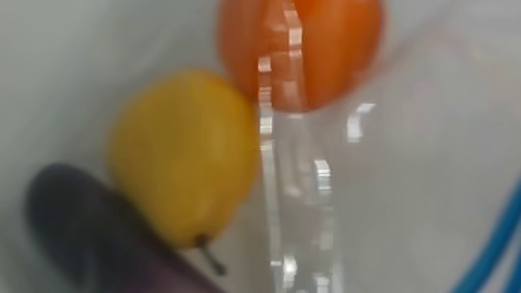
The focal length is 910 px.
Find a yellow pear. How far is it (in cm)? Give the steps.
Location: (183, 141)
Opposite edges: (136, 205), (244, 98)
Size in the image = sqrt((244 - 136)^2 + (205 - 98)^2) = 152 px
Physical size ≈ 7.4 cm
Depth = focal length * physical size / size in the image = 910 * 7.4 / 152 = 44.3 cm
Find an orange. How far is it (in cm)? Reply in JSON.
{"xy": [301, 12], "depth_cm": 44.3}
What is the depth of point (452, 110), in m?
0.462
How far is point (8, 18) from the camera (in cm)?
53.1
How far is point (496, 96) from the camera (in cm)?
46.3
